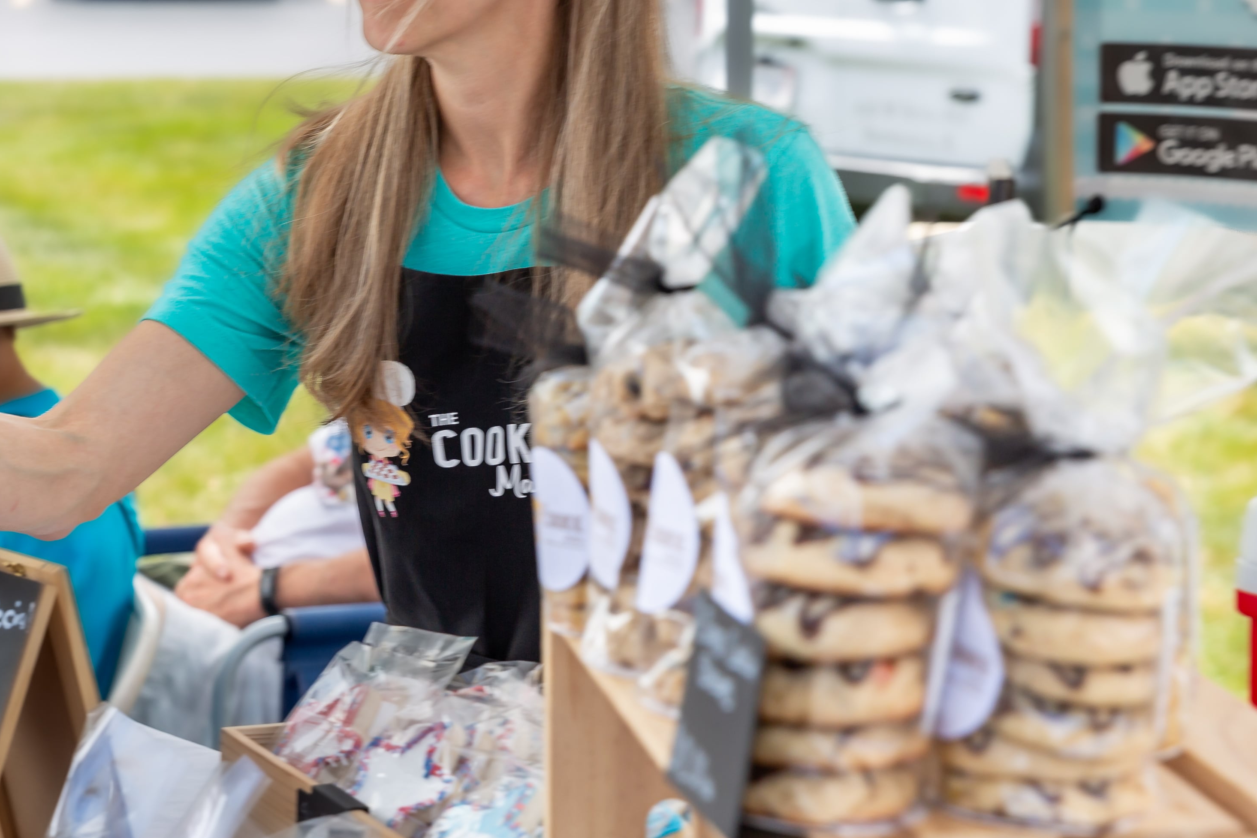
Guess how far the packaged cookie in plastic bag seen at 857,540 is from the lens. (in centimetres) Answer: about 126.4 centimetres
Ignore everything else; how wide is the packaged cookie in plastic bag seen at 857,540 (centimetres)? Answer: about 10.3 centimetres
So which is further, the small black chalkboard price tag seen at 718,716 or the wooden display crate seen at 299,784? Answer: the wooden display crate
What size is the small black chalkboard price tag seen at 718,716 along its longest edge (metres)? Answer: about 0.100 metres
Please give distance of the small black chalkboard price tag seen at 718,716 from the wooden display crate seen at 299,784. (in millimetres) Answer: about 478 millimetres
